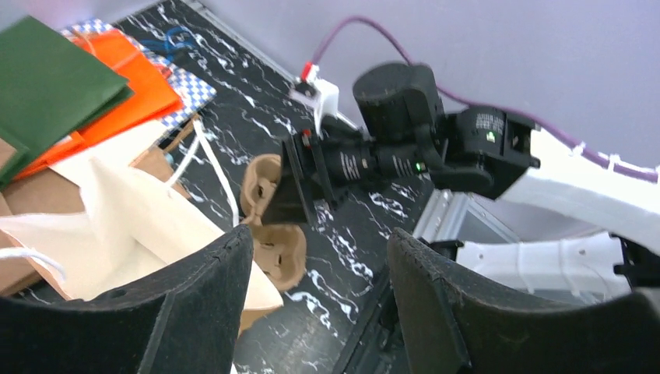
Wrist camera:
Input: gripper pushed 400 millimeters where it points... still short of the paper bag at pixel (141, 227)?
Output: No.
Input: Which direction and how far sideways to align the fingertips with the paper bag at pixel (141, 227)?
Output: Roughly 0.219 meters to the left.
